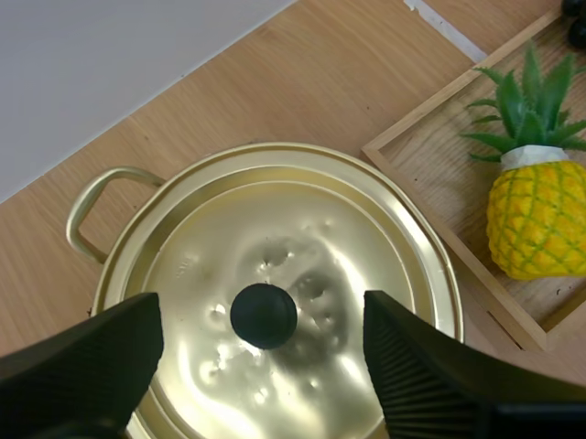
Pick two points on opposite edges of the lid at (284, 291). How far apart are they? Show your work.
Actual size ≈ 16.9 cm
Edges: (98, 291), (457, 291)
Size in the image = 457 - 98 = 359 px
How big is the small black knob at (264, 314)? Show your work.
Actual size ≈ 2.3 cm
Edges: (249, 342), (279, 288)
Size in the image = sqrt((279 - 249)^2 + (342 - 288)^2) = 62 px
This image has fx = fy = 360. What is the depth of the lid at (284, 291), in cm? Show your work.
Distance from the camera = focal length * actual size / size in the image = 360 * 16.9 / 359 = 16.9 cm
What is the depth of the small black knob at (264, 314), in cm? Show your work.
Distance from the camera = focal length * actual size / size in the image = 360 * 2.3 / 62 = 13.4 cm
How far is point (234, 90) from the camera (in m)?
0.284
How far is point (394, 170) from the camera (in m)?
0.231
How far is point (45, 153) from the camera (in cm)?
28.1
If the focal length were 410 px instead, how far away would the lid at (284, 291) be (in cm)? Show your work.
Distance from the camera = focal length * actual size / size in the image = 410 * 16.9 / 359 = 19.3 cm
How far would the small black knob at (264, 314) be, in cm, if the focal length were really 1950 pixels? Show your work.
Distance from the camera = focal length * actual size / size in the image = 1950 * 2.3 / 62 = 72.3 cm
